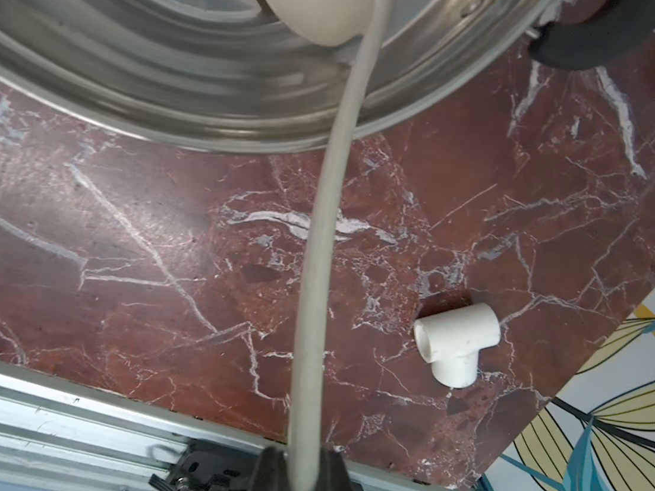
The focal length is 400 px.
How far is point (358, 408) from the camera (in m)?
0.377
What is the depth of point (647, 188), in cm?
35.5
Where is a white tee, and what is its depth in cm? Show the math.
Pixel: (458, 341)
Edges: (422, 358), (501, 336)
Apparent span = √((501 - 422)² + (358 - 336)²) = 82 px
True span ≈ 6.7 cm
Distance = focal length · true span / apparent span = 400 · 6.7 / 82 = 32.7 cm
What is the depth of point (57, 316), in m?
0.265
